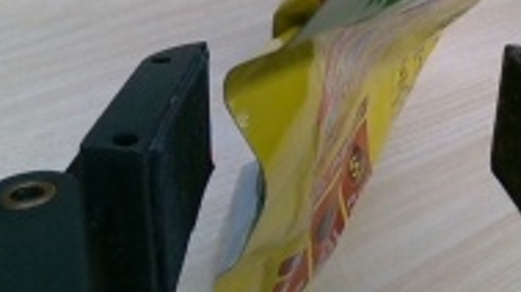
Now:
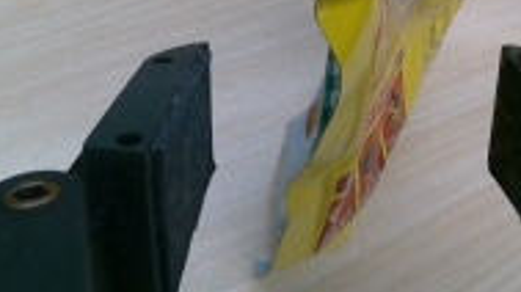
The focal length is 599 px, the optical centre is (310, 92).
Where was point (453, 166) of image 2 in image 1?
[424, 220]
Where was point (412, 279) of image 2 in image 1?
out of view
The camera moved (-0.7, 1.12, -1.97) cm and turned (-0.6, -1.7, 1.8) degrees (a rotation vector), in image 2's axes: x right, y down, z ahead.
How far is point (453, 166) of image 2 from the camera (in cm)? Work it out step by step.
In image 1: (424, 220)
Lens distortion: small
Corrected for the turn = (424, 220) rotated by (0.6, 1.7, -1.8) degrees = (446, 210)
Shift in y = 210 - 166 = 44 px
Pixels from centre = 210 - 92 = 118 px
Depth = (focal length * move down - pixels from centre * move ahead) / shift = (599 * 1.12 - 118 * (-1.97)) / 44 = (670.88 - (-232.46)) / 44 = 903.34 / 44 = 20.5 cm
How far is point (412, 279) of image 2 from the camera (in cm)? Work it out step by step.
In image 1: out of view, so can't triangulate
Depth: about 17.3 cm
